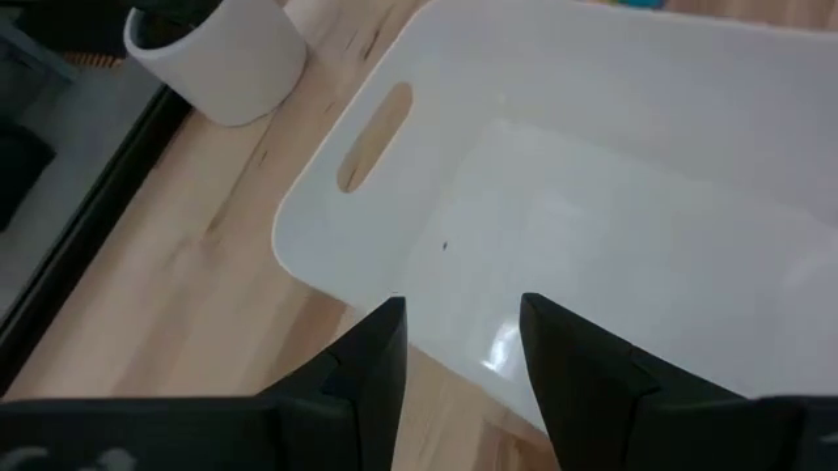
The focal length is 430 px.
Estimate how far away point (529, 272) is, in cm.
20.2
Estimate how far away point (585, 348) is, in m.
0.074
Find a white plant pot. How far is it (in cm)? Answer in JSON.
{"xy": [224, 59], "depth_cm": 27.7}
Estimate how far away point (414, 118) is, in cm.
20.4
